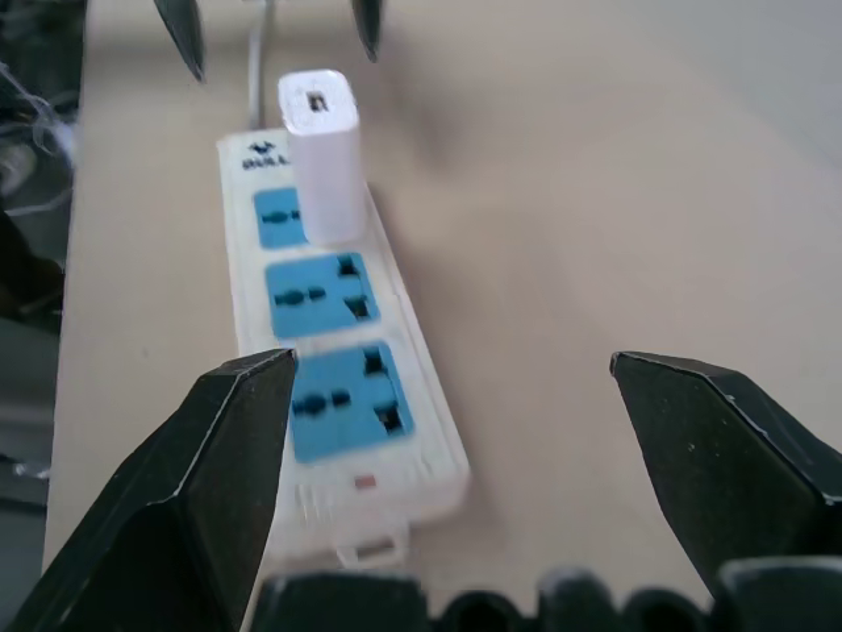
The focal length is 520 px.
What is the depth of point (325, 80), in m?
0.179
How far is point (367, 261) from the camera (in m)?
0.193
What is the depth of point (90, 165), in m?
0.278
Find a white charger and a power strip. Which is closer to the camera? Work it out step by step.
White charger: at (320, 115), depth ~ 16.9 cm
Power strip: at (375, 461), depth ~ 14.8 cm
Depths: 14.8 < 16.9
Answer: power strip
